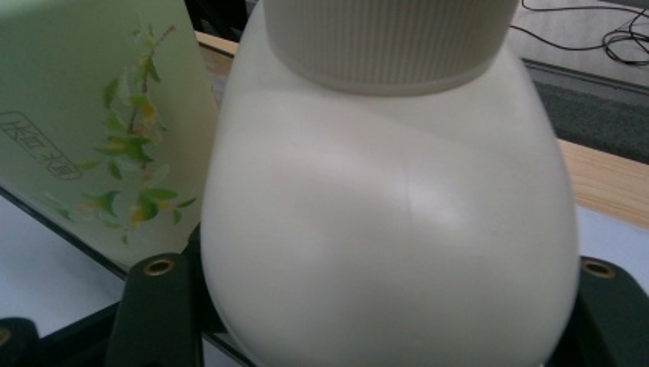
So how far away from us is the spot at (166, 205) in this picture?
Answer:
Depth: 12 cm.
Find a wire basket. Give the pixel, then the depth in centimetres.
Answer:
I'd need a view that shows the wire basket, and this one doesn't.
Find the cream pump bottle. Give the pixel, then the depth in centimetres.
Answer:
(391, 214), 6 cm
